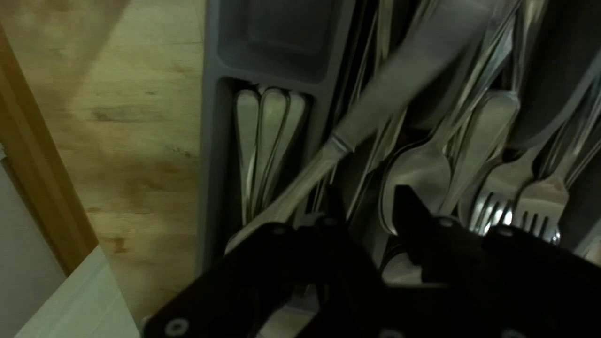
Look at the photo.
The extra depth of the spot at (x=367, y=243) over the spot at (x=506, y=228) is 14.2 centimeters.
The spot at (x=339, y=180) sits 23.7 centimeters from the camera.
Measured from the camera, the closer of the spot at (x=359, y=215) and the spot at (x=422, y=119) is the spot at (x=422, y=119).
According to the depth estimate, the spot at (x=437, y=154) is 22.2 centimeters from the camera.
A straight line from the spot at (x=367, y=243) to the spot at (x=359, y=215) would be 2.4 centimeters long.
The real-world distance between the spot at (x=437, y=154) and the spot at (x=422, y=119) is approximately 2.9 centimeters.
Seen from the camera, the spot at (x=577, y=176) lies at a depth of 22.1 centimeters.
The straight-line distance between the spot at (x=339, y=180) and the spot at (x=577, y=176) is 15.1 centimeters.
